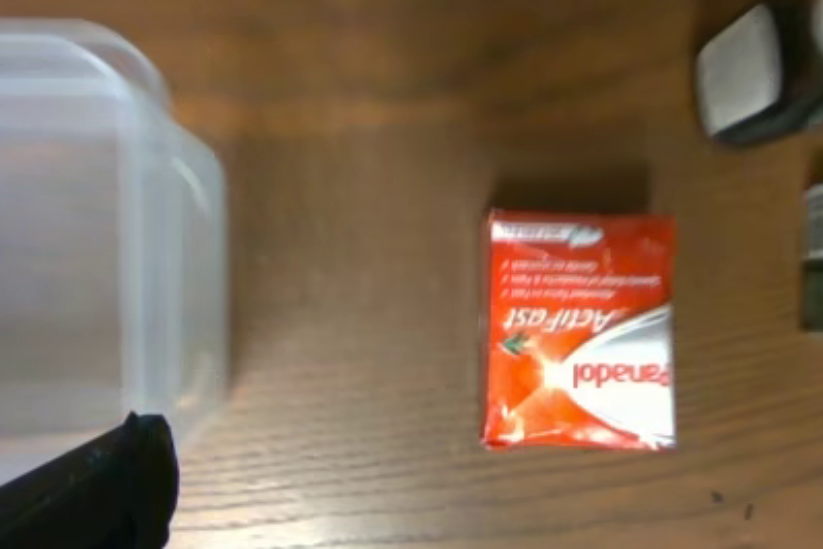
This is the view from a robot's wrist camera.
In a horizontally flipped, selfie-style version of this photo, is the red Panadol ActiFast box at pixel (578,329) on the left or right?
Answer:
Left
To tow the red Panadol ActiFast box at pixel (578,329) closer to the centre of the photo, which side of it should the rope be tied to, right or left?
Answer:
Left
